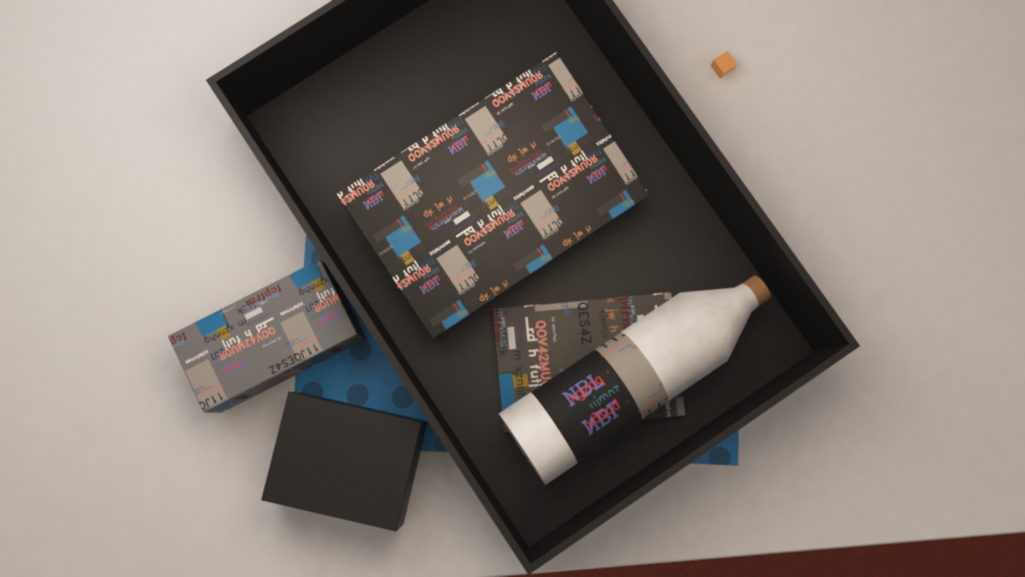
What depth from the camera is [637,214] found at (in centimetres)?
109.8

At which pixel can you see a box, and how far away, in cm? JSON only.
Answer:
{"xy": [493, 195], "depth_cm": 103.3}

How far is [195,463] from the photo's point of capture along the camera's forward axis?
41.98 inches

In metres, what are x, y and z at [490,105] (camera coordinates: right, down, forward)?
(-0.024, -0.196, 1.034)

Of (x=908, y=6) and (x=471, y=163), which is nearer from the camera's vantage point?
(x=471, y=163)

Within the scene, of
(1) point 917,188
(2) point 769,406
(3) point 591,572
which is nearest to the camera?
(2) point 769,406

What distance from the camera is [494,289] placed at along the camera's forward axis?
3.382 feet

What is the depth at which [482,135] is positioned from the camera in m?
1.033

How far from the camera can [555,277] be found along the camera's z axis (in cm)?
108.9

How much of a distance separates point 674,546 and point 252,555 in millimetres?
462

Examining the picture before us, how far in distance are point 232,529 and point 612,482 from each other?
421 millimetres

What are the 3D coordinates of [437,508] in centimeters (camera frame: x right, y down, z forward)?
(-8.3, 24.2, 106.0)

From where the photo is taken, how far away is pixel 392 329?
1.082m

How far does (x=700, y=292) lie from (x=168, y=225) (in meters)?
0.603

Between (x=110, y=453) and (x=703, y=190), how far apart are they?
72.5 cm

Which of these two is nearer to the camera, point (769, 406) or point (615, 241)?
point (769, 406)

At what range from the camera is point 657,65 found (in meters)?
0.999

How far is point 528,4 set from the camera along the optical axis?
1.130 metres
